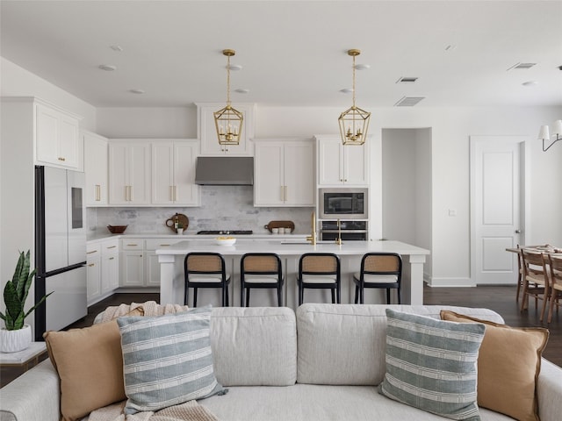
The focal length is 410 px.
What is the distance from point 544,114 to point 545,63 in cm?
259

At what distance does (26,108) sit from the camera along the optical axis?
156 inches

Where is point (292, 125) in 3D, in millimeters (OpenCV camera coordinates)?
(198, -1418, 6824)

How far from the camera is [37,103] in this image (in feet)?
13.2

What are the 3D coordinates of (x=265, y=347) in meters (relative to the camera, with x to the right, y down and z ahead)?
(-0.08, 0.69, 2.06)

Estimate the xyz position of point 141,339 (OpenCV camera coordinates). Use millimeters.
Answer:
(-612, 570, 1794)

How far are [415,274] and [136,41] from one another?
362 centimetres

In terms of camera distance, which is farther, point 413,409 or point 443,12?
point 443,12

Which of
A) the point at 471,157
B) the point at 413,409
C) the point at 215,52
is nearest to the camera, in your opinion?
the point at 413,409

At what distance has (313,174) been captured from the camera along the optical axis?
6.54 meters

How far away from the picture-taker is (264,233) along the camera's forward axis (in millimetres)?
6805

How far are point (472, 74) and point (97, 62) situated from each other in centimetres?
444

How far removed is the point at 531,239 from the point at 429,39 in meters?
4.57

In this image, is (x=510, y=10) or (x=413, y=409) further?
(x=510, y=10)

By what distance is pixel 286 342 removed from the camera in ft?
6.84

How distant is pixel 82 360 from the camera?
1.79m

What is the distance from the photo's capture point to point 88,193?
5.92 meters

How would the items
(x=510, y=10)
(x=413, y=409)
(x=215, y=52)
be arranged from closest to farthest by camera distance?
(x=413, y=409) → (x=510, y=10) → (x=215, y=52)

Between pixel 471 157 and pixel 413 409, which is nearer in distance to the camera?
pixel 413 409

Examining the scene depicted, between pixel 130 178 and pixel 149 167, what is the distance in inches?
13.9

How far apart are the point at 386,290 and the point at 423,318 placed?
7.95 feet

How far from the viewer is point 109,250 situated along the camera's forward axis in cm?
600

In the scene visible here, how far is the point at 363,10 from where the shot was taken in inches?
131
